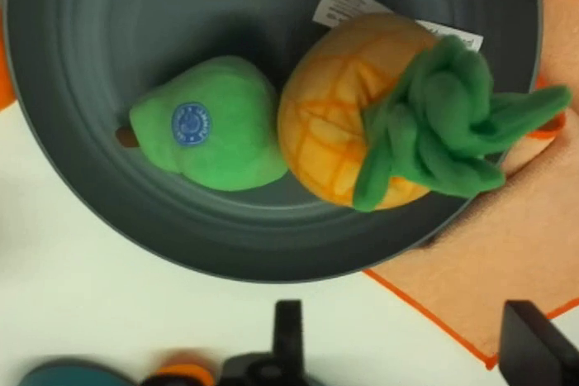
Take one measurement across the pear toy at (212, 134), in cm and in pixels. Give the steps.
Physical size ≈ 6.0 cm
Edge pixels: (187, 70), (235, 191)
Size in the image = sqrt((235 - 187)^2 + (191 - 70)^2) = 130 px
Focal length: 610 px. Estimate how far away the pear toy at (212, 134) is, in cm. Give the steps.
Depth = focal length * physical size / size in the image = 610 * 6.0 / 130 = 28.2 cm
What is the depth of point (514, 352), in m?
0.16
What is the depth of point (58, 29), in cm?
29.7
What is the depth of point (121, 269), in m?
0.41
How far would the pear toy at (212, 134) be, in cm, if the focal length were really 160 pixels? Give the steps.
Depth = focal length * physical size / size in the image = 160 * 6.0 / 130 = 7.4 cm
